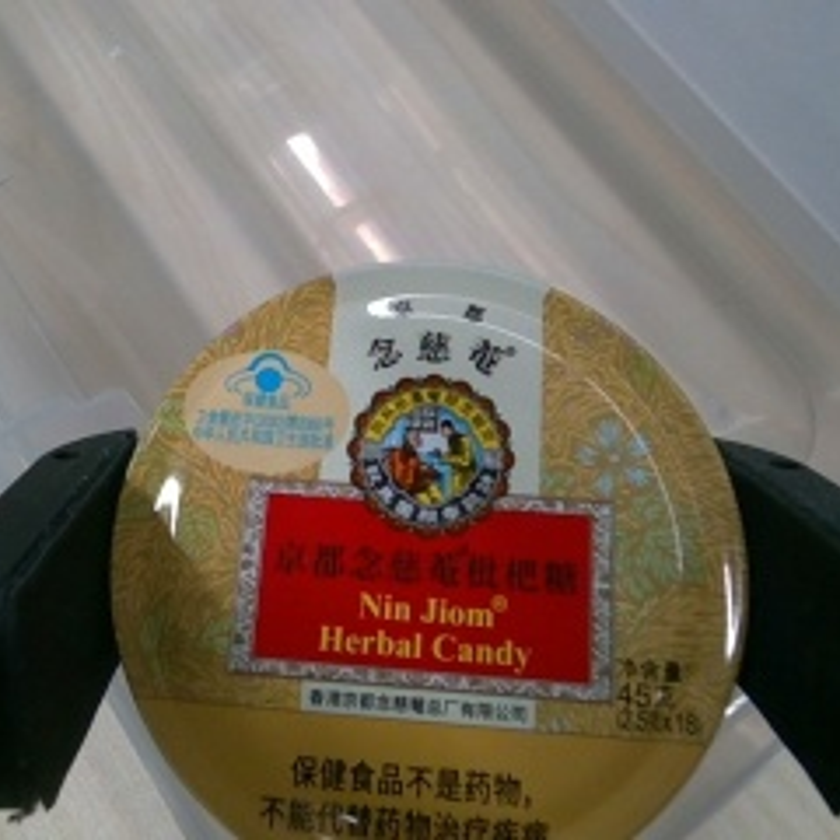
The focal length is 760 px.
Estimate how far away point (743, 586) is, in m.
0.07
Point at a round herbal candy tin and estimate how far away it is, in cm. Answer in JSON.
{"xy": [432, 537], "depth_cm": 7.7}
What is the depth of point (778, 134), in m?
0.24
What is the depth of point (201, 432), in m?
0.08
